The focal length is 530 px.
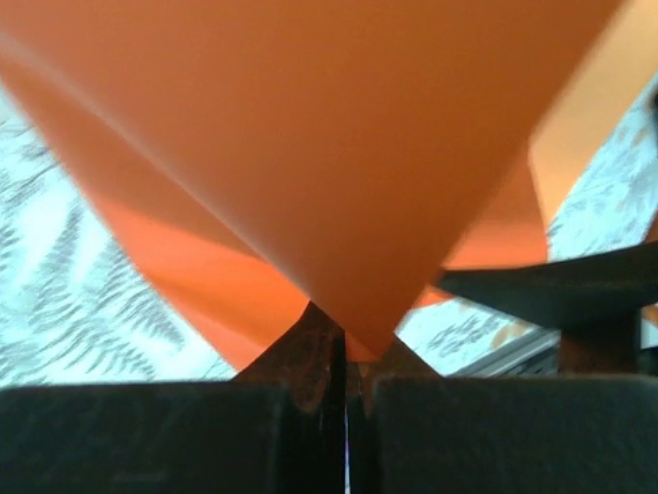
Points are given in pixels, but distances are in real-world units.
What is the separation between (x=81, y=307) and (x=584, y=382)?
21.5 centimetres

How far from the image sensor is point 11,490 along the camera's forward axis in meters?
0.031

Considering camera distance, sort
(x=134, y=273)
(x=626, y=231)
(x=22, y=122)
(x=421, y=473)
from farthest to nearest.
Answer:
1. (x=626, y=231)
2. (x=134, y=273)
3. (x=22, y=122)
4. (x=421, y=473)

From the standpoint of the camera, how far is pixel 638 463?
30 mm

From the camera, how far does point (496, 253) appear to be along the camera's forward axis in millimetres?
247

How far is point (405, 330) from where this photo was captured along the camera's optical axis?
0.384m

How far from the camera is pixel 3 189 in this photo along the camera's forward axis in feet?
0.575

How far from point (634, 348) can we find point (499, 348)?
1.026ft

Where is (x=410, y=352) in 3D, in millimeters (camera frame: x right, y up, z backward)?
(14, -18, -93)

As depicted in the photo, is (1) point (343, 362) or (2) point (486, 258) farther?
(2) point (486, 258)

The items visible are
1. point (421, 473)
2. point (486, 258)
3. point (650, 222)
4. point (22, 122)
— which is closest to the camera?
point (421, 473)

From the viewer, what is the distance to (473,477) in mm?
30

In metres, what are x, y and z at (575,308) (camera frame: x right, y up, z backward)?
(0.107, -0.027, -0.228)

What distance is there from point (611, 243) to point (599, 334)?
16.15 inches

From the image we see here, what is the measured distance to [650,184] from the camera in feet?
1.912

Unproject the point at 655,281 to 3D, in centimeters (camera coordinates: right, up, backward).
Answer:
(12.3, -1.3, -19.5)

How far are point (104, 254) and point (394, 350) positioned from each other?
0.154 m

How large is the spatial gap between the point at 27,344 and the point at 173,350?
2.56 inches

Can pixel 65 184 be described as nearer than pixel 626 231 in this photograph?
Yes

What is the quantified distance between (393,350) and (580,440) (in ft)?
0.203

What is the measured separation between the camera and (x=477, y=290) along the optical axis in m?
0.236

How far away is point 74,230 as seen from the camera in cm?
19.7
